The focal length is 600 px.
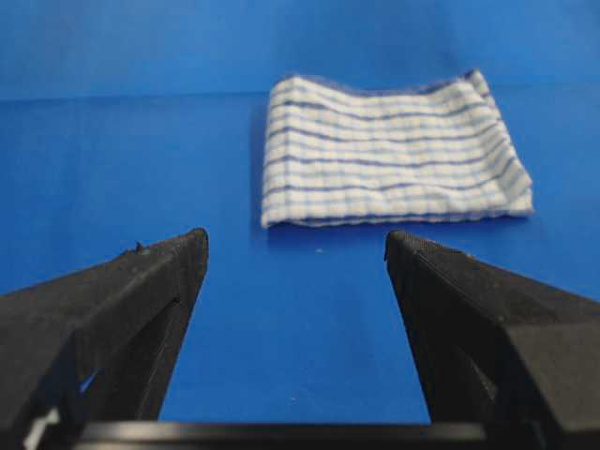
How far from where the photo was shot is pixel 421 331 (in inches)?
5.37

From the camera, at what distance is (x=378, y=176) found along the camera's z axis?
0.43 meters

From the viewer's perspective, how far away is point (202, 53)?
56.0cm

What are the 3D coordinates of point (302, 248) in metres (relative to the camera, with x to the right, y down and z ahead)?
(0.009, 0.019, 0.404)

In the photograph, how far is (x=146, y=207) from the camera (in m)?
0.43

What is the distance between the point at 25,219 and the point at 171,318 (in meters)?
0.33

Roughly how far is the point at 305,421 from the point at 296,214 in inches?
5.41

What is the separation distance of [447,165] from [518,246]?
7.8 centimetres

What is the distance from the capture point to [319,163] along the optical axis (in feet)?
1.42

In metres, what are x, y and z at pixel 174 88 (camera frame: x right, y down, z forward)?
(-0.101, -0.117, 0.526)

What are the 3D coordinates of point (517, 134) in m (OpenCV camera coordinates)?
(0.181, -0.069, 0.472)

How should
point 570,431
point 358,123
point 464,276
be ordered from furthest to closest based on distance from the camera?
1. point 358,123
2. point 464,276
3. point 570,431

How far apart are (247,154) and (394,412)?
229 mm

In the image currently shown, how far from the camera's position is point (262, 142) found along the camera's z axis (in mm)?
475

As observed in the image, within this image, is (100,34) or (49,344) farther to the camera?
(100,34)

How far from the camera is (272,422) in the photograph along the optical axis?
337 mm

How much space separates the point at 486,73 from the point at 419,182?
16.8 cm

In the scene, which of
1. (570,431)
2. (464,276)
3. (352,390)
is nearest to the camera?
(570,431)

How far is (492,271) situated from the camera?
11.6 cm

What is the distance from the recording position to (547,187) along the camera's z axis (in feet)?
1.42

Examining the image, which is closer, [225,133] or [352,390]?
[352,390]

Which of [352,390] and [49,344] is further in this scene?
[352,390]

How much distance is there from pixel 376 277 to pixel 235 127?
182 millimetres
